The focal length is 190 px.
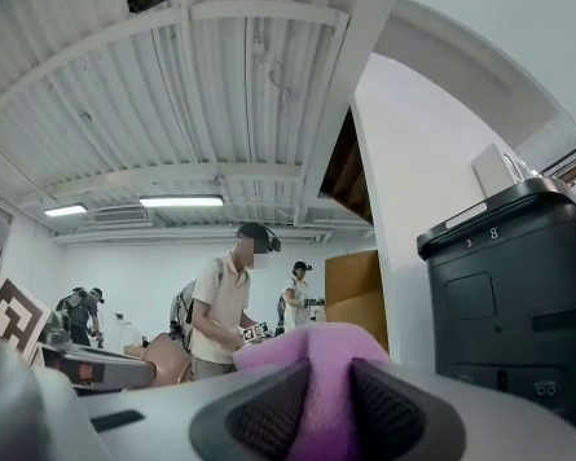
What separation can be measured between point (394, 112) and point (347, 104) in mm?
380

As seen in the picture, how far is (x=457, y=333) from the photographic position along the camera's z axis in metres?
0.38

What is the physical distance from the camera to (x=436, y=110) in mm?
1500

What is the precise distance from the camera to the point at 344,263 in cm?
87.0

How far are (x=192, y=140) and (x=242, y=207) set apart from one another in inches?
58.39

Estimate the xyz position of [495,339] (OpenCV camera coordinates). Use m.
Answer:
(0.498, 0.255, 0.261)

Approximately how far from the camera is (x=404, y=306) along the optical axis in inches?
27.11

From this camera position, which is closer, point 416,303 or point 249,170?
point 416,303

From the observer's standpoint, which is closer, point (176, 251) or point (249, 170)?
point (249, 170)

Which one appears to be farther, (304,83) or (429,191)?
(304,83)

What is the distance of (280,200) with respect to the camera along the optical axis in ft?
10.69

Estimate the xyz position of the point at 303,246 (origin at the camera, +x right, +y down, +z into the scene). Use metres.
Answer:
(0.298, 0.313, 3.813)

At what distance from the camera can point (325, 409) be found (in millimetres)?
77

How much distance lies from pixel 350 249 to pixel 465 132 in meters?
2.86

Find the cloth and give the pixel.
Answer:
[311,425]

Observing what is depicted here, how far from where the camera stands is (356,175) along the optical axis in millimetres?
2295

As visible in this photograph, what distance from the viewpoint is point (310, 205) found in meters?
2.91

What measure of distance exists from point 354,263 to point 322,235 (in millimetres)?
2841
